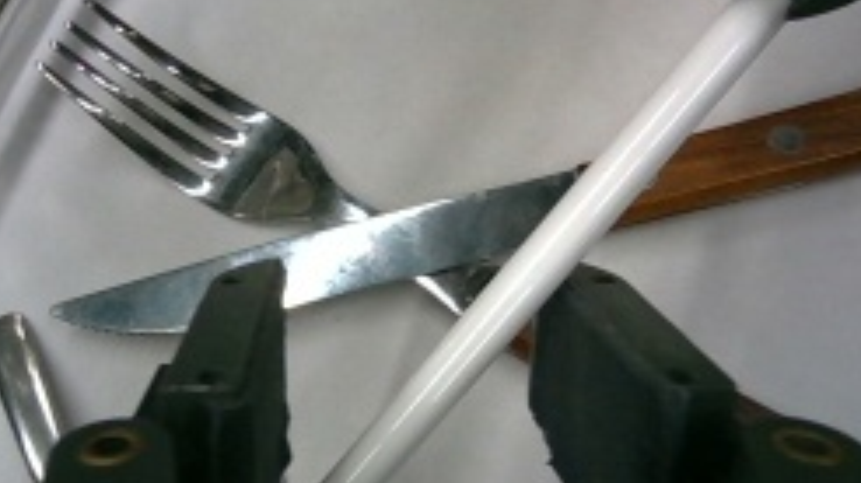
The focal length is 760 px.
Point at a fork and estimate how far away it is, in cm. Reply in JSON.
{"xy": [243, 162], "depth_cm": 16.2}
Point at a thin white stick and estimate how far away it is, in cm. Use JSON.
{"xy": [610, 187], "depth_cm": 8.8}
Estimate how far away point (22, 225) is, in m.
0.17
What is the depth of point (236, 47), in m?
0.17
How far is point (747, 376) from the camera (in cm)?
13.9
